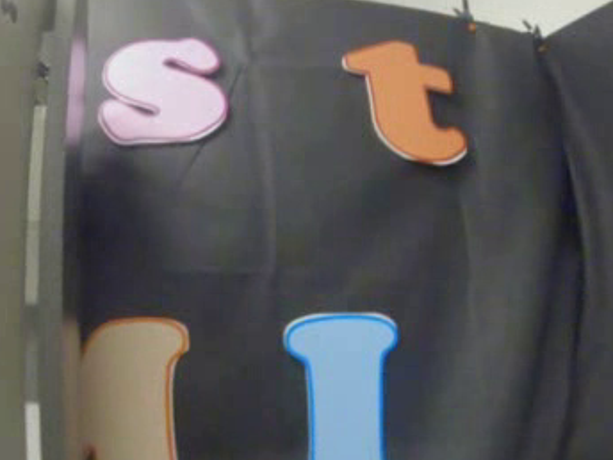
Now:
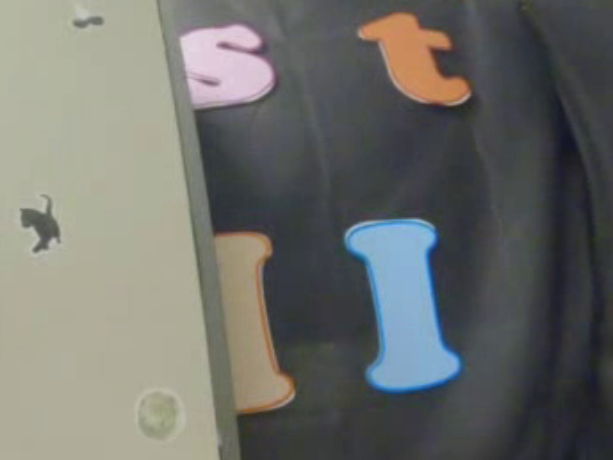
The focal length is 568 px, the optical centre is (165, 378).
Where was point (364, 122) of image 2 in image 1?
[330, 178]
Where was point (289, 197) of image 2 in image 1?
[220, 273]
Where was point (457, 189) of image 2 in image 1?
[430, 272]
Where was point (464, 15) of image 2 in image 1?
[473, 51]
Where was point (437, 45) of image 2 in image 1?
[435, 86]
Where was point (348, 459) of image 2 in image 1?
out of view
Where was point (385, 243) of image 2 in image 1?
[333, 342]
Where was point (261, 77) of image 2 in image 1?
[210, 109]
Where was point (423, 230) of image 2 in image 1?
[381, 328]
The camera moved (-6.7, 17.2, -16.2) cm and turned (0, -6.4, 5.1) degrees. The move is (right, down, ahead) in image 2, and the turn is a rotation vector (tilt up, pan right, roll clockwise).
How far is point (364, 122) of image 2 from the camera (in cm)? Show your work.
Same point in image 1: (330, 178)
Lens distortion: too large to triangulate
Depth by eye ≈ 88.5 cm
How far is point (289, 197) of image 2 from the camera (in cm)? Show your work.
Same point in image 1: (220, 273)
Lens distortion: too large to triangulate
Depth by eye ≈ 88.6 cm
